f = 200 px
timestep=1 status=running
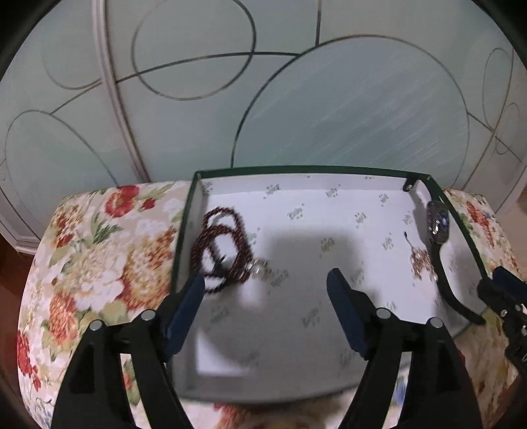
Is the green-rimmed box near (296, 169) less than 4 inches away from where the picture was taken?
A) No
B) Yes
A
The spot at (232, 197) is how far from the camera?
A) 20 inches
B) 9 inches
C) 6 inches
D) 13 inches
B
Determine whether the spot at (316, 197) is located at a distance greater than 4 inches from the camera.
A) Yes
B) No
A
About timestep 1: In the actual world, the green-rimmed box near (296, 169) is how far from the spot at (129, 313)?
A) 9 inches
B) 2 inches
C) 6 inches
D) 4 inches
A
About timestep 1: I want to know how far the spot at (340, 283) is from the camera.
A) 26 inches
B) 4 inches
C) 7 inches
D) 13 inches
B
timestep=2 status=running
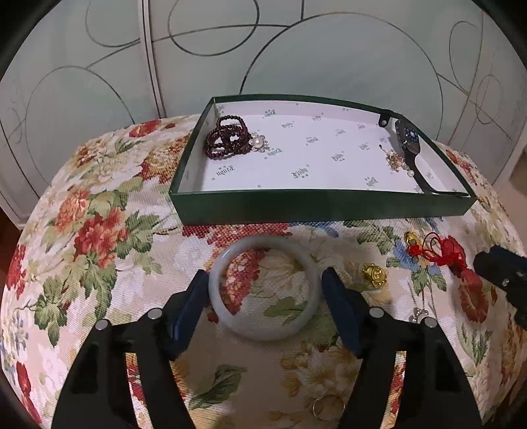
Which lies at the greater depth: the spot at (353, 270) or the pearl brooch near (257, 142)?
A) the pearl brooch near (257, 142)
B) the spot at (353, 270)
A
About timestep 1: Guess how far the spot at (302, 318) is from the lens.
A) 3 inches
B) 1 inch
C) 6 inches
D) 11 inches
C
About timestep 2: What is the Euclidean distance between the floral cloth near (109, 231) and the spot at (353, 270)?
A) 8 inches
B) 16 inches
A
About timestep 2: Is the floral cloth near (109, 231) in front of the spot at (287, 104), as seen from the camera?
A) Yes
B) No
A
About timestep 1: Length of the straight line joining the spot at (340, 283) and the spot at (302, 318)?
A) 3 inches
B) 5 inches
A
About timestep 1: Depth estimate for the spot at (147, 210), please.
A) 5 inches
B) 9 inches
B
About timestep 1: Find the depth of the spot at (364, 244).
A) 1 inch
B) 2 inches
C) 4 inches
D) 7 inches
D
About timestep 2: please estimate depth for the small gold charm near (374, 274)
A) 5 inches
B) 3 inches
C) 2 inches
A
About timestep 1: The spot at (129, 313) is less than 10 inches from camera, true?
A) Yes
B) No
A
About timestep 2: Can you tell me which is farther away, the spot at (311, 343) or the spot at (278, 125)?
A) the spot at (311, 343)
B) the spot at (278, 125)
B
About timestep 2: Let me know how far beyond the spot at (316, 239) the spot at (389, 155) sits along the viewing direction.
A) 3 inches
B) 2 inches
A
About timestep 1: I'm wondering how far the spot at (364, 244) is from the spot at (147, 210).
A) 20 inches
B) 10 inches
B
